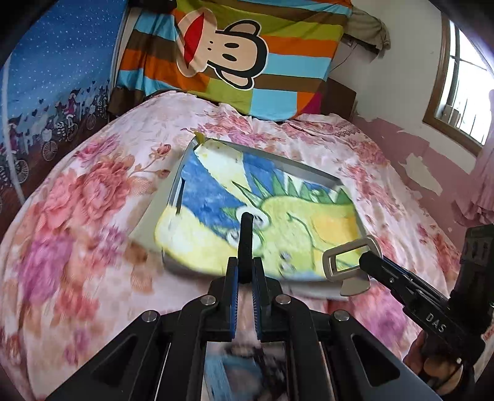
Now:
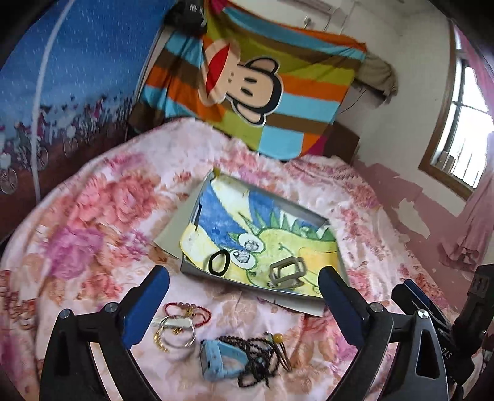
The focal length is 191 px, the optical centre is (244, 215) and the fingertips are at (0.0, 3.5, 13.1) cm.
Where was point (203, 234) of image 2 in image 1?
[188, 216]
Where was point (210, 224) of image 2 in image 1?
[198, 201]
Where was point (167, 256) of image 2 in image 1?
[146, 253]
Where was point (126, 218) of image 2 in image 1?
[98, 214]
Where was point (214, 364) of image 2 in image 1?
[219, 392]
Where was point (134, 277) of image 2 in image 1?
[108, 288]
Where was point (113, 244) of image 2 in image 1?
[84, 249]
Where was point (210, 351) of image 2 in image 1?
[212, 375]
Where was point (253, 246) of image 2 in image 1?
[255, 221]
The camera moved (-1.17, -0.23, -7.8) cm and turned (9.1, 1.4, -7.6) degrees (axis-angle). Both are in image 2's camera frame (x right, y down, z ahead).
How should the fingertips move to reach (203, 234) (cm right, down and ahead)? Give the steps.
Match in image 1: (188, 216)
Lens distortion: small
Corrected for the turn = (188, 216) rotated by (-9.1, -1.4, 7.6) degrees = (181, 239)
Parallax in x = 181 - 203 = -22 px
Pixels from centre = 181 - 244 = -63 px
Depth = (focal length * move right - pixels from centre * move ahead) / parallax = (191 * (-1.17) - (-63) * (-7.8)) / (-22) = (-223.47 - 491.4) / (-22) = -714.87 / (-22) = 32.5 cm
Right of the camera = (x - centre x) * depth / focal length = (203 - 244) * 32.5 / 191 = -7.0 cm
Down from the camera = (y - centre y) * depth / focal length = (234 - 215) * 32.5 / 191 = 3.2 cm
Offset = (right, down, depth) - fingertips = (-7.0, 3.2, 32.5) - (0.0, 3.5, 13.1) = (-7.0, -0.3, 19.4) cm
If I closed now, would that point be between the fingertips? no
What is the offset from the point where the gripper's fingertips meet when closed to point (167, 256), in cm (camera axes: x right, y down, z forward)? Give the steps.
Match in image 1: (146, 253)
Lens distortion: too large to triangulate
Estimated depth: about 27.7 cm
Right of the camera: about -12.1 cm
Down from the camera: about 6.5 cm
Offset = (right, down, depth) - fingertips = (-12.1, 6.5, 27.7) - (0.0, 3.5, 13.1) = (-12.1, 3.0, 14.6) cm
If I closed now, would that point be between the fingertips? no
